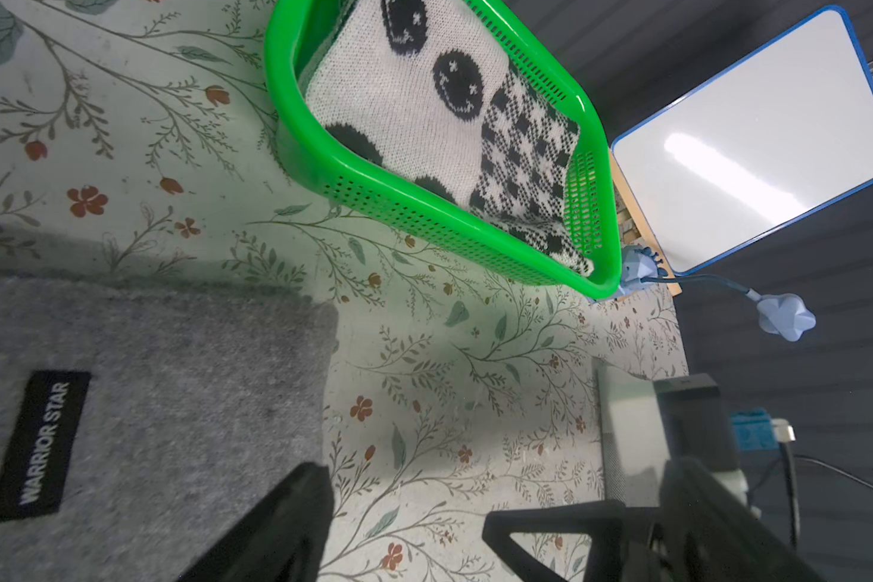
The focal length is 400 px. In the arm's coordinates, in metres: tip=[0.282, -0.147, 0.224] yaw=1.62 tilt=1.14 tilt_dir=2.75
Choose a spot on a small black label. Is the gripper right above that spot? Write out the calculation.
Small black label: pixel (30, 488)
Spot straight below the gripper: (242, 484)
Offset right in the image ≈ -0.083 m
Offset up in the image ≈ -0.001 m
Image right, in the arm's axes = (cos(yaw), sin(yaw)) = (cos(1.62), sin(1.62)) = (-0.049, 0.999)
Image up, in the arm's axes = (-sin(yaw), cos(yaw)) = (-0.999, -0.049)
Move = offset right · image right + offset up · image up = -0.083 · (-0.049, 0.999) + (-0.001) · (-0.999, -0.049) = (0.005, -0.083) m
Goal = tip + move = (0.282, -0.147) + (0.005, -0.083) = (0.287, -0.230) m
Distance to move = √(0.005² + (-0.083)²) = 0.083 m
Lined up (within 0.02 m)? 0.083 ≥ 0.02, so no
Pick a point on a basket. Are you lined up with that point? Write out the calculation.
Basket: pixel (320, 162)
Spot straight below the gripper: (242, 484)
Offset right in the image ≈ -0.024 m (as if seen from straight overhead; perspective puts the point's pixel right of the landing spot)
Offset up in the image ≈ 0.148 m
Image right, in the arm's axes = (cos(yaw), sin(yaw)) = (cos(1.62), sin(1.62)) = (-0.049, 0.999)
Image up, in the arm's axes = (-sin(yaw), cos(yaw)) = (-0.999, -0.049)
Move = offset right · image right + offset up · image up = -0.024 · (-0.049, 0.999) + 0.148 · (-0.999, -0.049) = (-0.147, -0.031) m
Goal = tip + move = (0.282, -0.147) + (-0.147, -0.031) = (0.135, -0.178) m
Distance to move = √((-0.147)² + (-0.031)²) = 0.150 m
Lined up (within 0.02 m)? 0.150 ≥ 0.02, so no
